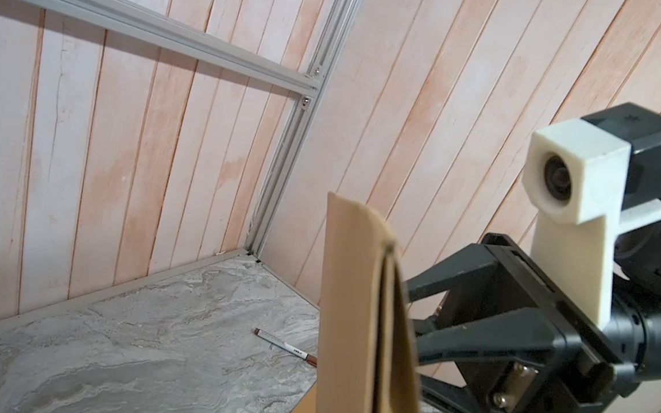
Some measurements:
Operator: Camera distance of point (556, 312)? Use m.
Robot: 0.165 m
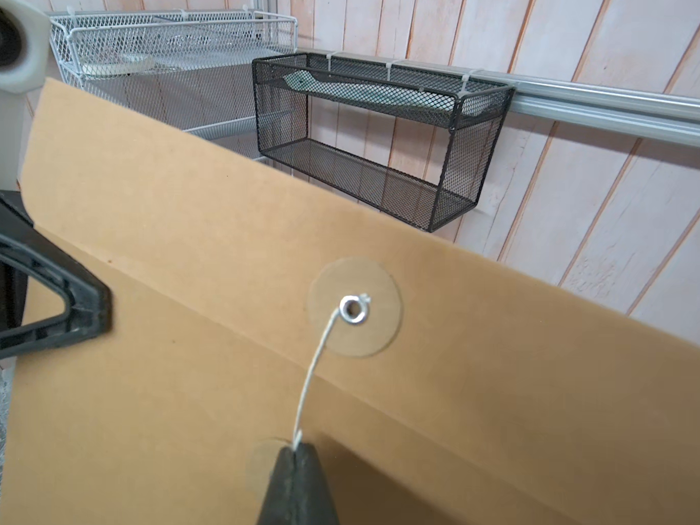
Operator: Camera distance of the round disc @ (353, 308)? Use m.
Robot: 0.091 m
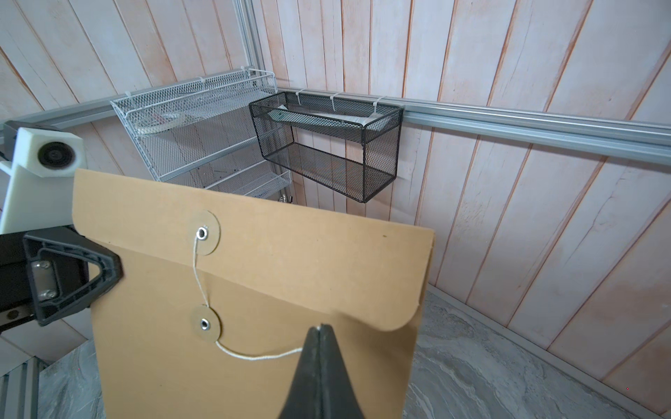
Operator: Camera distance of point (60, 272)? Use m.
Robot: 0.181 m
